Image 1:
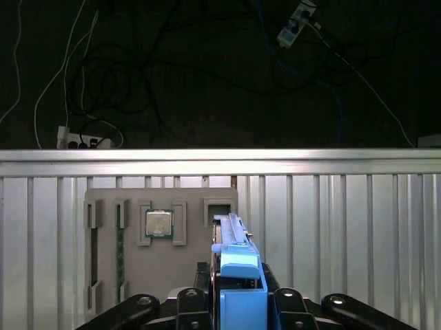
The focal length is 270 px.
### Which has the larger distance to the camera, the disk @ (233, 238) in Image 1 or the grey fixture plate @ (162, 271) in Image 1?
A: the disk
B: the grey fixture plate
B

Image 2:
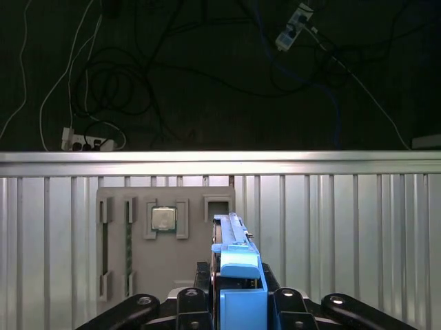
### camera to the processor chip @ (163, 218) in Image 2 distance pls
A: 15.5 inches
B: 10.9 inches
A

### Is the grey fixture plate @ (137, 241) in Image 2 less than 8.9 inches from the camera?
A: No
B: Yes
A

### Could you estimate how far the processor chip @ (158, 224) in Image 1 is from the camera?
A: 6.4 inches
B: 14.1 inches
B

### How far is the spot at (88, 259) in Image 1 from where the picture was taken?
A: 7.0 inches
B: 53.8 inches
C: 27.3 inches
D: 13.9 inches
D

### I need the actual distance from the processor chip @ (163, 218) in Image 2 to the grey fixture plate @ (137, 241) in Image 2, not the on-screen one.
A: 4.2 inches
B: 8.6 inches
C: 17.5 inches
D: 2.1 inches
D

